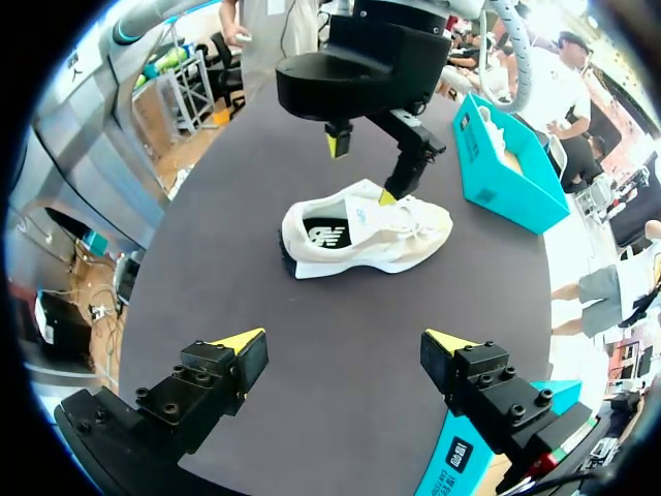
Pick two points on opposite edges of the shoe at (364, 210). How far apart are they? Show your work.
Real size ~ 12.6 cm
Edges: (363, 180), (368, 266)
Apparent size = sqrt((368 - 363)**2 + (266 - 180)**2) = 86 px
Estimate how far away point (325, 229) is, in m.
0.325
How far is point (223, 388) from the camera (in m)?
0.059
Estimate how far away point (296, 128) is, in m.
0.468
